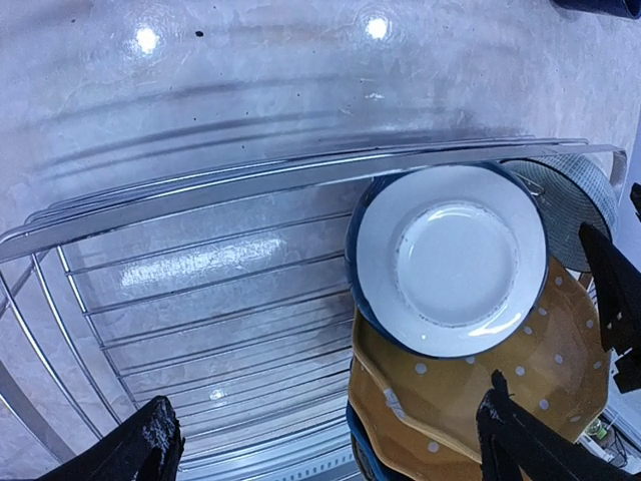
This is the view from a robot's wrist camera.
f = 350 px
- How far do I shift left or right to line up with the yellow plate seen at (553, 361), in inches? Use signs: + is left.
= -6.2
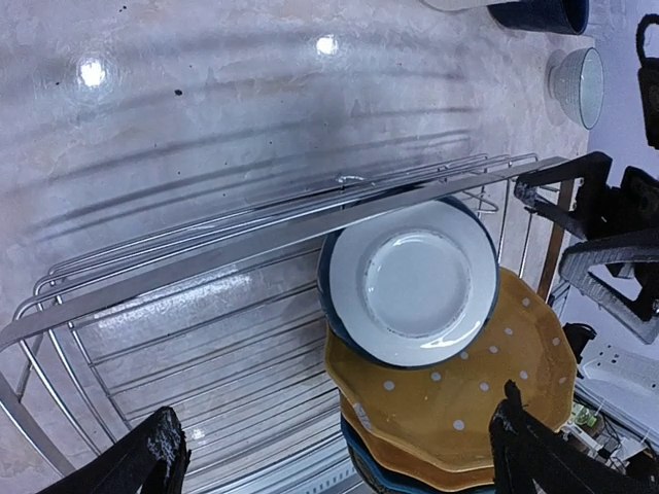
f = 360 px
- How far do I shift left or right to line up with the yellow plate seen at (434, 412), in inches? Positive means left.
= -2.5
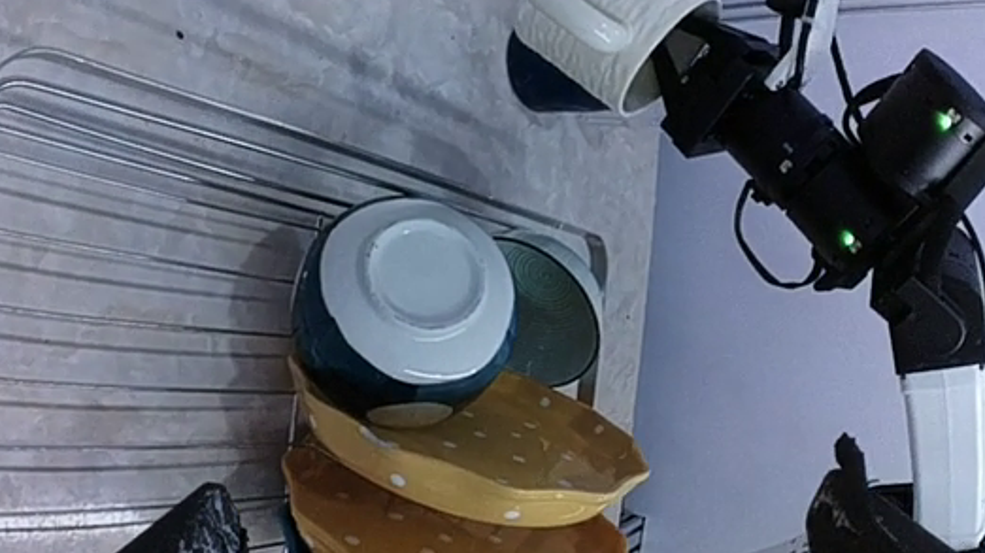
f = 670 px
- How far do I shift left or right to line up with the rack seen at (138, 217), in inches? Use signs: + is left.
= 7.2
